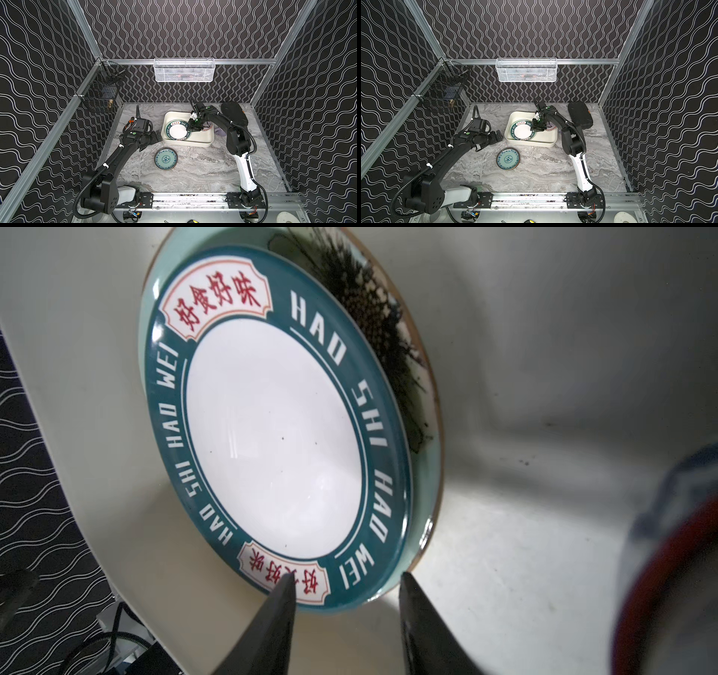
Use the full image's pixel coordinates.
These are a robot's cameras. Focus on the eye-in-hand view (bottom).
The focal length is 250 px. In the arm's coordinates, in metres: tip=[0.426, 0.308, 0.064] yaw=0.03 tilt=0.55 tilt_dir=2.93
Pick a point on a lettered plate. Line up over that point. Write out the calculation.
Lettered plate: pixel (272, 448)
Going straight down, the gripper lands at: (371, 547)
Gap right in the picture ≈ -0.064 m
Gap up in the picture ≈ 0.031 m
Picture right, in the arm's axes = (cos(yaw), sin(yaw)) = (cos(0.03), sin(0.03)) = (1.000, 0.030)
Picture up, in the arm's axes = (-sin(yaw), cos(yaw)) = (-0.030, 1.000)
Move = gap right × picture right + gap up × picture up = -0.064 × (1.000, 0.030) + 0.031 × (-0.030, 1.000) = (-0.065, 0.029) m
New position = tip + move = (0.426, 0.308) + (-0.065, 0.029) = (0.361, 0.337) m
Length of the move = √((-0.065)² + 0.029²) = 0.071 m
Lined up to begin with (within 0.02 m)? 0.071 ≥ 0.02, so no
